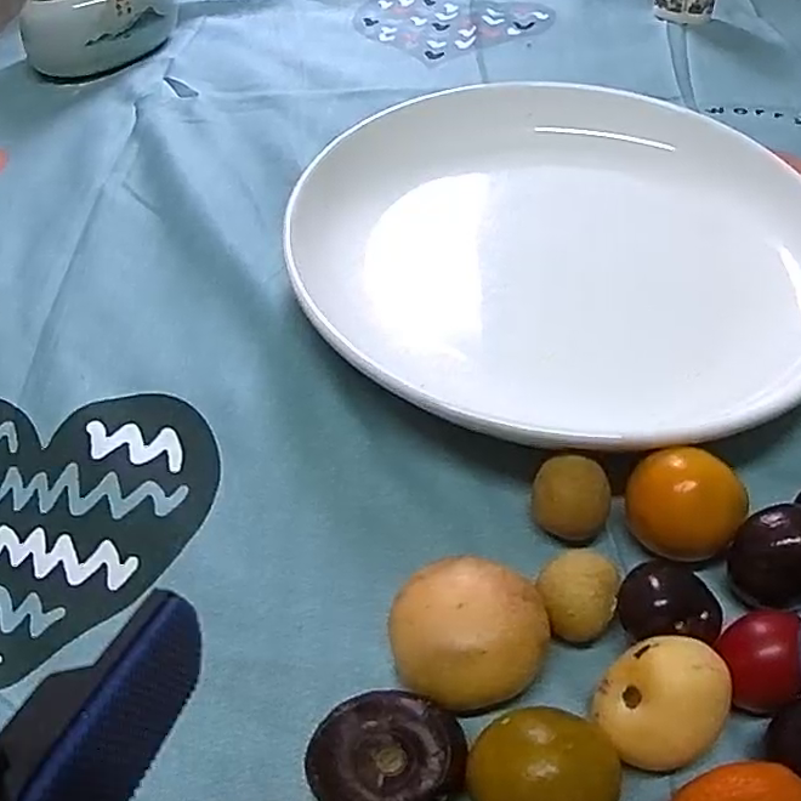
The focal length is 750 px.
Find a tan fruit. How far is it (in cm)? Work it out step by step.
Location: (467, 621)
Opposite edges: (395, 597), (537, 668)
Span in pixels = √((537 − 395)² + (668 − 597)²) = 159 px
Physical span ≈ 4.4 cm
Distance = focal length × physical span ÷ span in pixels = 750 × 4.4 ÷ 159 = 20.8 cm
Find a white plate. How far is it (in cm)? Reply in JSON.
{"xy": [541, 260], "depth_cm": 33.7}
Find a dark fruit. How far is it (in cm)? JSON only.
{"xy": [386, 759], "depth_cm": 17.4}
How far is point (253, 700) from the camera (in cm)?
19.8
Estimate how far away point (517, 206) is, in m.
0.36
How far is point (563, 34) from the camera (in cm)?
54.6
